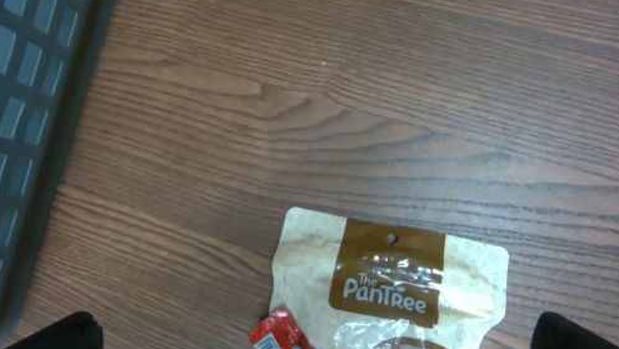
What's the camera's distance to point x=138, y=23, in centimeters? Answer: 34.1 centimeters.
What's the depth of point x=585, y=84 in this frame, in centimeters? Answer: 28.3 centimeters.
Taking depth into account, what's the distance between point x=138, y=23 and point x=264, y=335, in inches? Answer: 10.6 inches.
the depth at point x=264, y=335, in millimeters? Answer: 277 millimeters.
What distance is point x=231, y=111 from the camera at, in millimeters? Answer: 318 millimeters.
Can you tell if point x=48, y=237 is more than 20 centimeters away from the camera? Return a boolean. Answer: True
